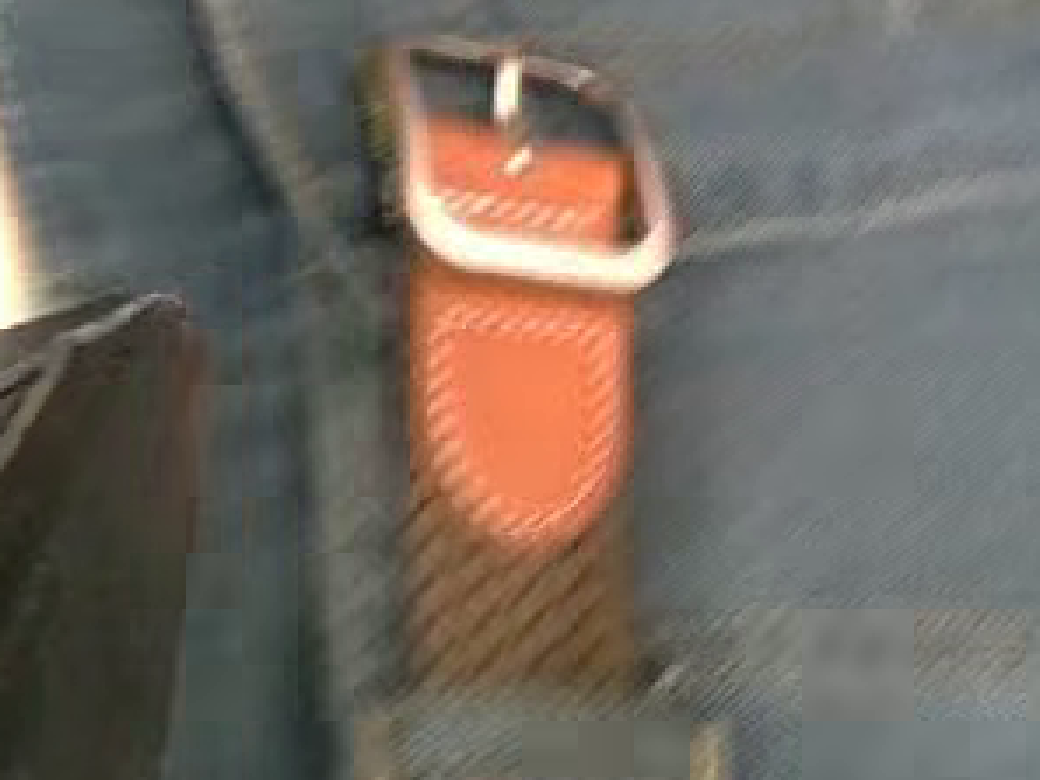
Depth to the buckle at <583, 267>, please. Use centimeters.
About 18.2 centimeters from the camera.
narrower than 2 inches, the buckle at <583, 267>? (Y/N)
Y
